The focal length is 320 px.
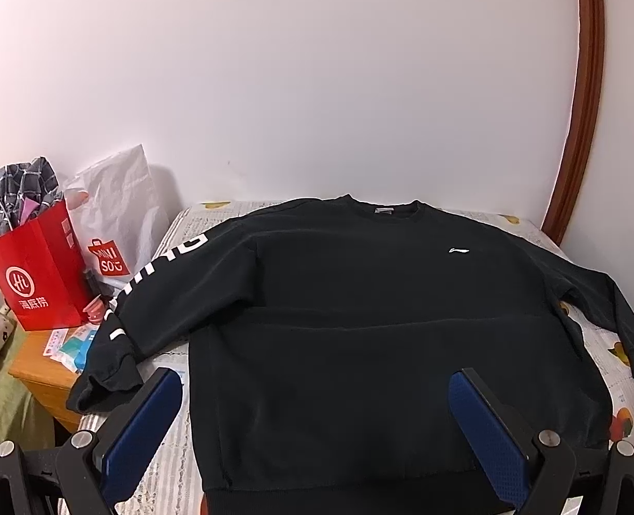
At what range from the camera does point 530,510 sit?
0.038 m

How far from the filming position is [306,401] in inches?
11.89

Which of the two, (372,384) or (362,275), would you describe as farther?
(362,275)

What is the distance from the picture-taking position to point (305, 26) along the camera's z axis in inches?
20.61

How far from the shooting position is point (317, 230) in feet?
1.897

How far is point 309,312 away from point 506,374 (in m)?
0.267

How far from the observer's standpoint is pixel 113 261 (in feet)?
1.990

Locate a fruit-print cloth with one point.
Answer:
(632,401)

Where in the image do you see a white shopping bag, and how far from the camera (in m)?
(114,225), 0.572 m

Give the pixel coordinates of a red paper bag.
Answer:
(36,272)

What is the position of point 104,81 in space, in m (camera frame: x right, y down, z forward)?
(-0.477, -0.407, 0.530)

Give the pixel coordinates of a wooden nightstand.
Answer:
[41, 375]

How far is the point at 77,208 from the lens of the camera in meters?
0.527

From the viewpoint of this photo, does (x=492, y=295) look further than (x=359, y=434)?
Yes

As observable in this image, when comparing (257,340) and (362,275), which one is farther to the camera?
(362,275)

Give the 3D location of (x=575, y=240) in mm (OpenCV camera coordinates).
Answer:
(739, -62, 703)

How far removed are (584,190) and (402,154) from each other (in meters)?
0.548

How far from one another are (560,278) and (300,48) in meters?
0.651

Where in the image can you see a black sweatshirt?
(362, 334)

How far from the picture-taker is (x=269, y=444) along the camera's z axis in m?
0.258

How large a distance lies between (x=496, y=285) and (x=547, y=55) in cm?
62.6

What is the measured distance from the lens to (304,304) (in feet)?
1.399
